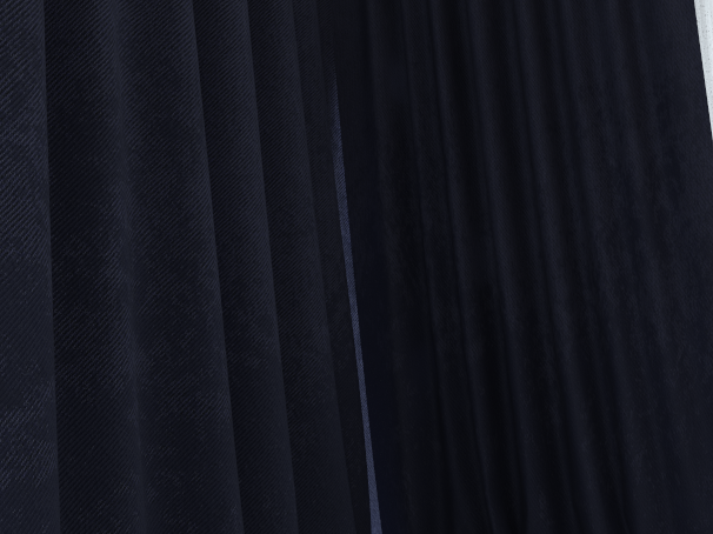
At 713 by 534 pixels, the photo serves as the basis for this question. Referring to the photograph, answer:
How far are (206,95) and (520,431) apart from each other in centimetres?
81

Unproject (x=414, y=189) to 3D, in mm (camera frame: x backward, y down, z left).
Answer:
(-2001, -149, -113)

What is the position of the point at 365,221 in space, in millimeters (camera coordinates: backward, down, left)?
(-1989, -87, -17)

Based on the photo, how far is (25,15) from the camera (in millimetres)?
1061

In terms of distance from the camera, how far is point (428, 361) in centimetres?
200

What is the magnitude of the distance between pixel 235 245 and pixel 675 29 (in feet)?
2.84

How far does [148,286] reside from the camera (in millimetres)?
1324

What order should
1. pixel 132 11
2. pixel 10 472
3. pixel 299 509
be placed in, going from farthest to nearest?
pixel 299 509
pixel 132 11
pixel 10 472

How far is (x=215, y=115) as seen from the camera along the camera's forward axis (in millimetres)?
1488

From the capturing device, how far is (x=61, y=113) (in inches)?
47.3

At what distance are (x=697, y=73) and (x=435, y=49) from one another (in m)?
0.46

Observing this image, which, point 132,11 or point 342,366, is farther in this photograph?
point 342,366

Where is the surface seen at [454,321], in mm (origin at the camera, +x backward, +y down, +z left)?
(-1944, 101, -183)

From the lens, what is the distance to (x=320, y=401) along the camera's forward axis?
5.58ft

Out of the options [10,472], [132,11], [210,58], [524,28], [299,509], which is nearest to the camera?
[10,472]

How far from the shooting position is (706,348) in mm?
1783

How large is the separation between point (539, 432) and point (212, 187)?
767mm

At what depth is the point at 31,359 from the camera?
3.41 ft

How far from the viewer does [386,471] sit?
199cm

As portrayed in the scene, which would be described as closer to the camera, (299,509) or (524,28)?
(299,509)

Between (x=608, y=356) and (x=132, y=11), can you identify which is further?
(x=608, y=356)

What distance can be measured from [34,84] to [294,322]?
0.72m

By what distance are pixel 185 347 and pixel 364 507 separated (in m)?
0.71
